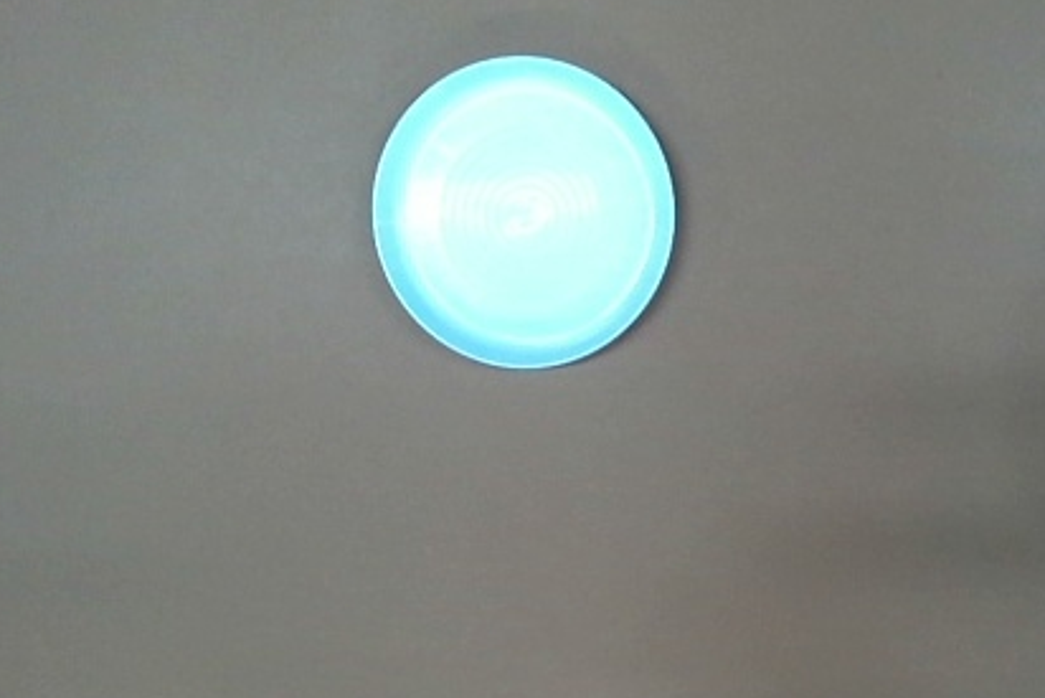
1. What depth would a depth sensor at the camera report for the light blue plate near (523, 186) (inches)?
23.8
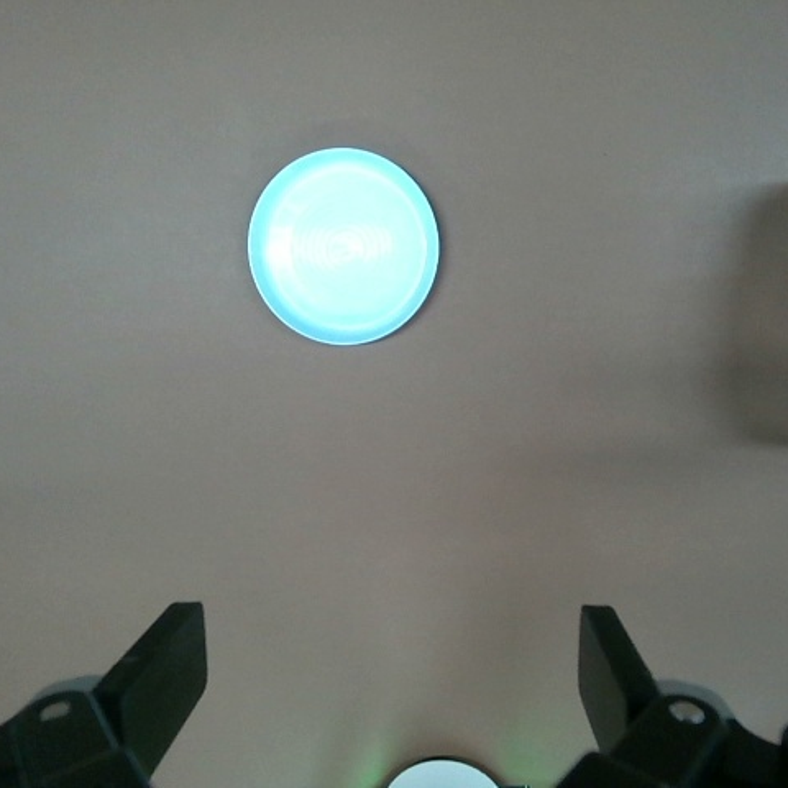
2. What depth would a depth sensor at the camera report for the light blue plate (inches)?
24.3
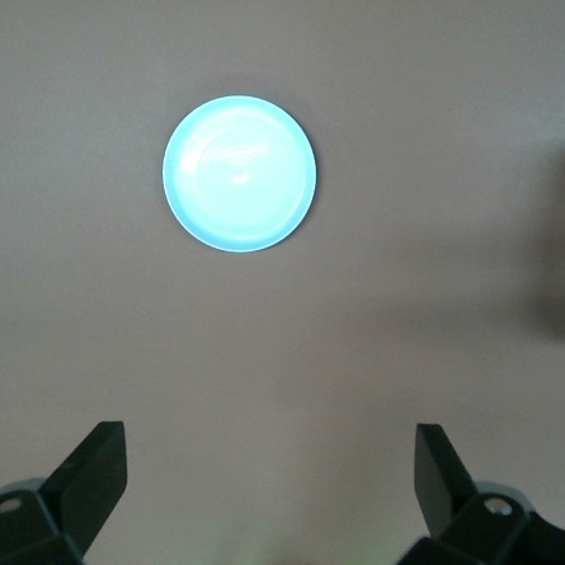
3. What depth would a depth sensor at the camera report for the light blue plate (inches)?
23.6
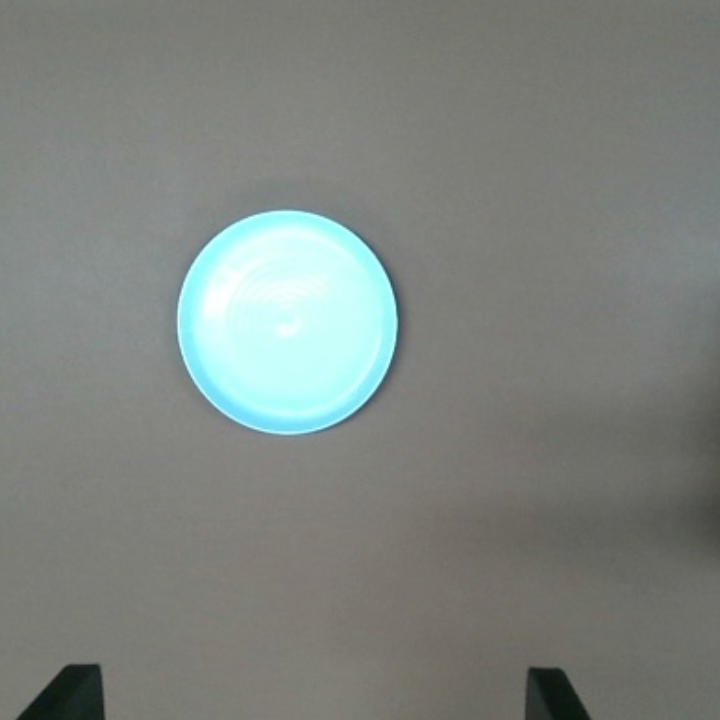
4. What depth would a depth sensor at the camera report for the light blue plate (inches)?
24.0
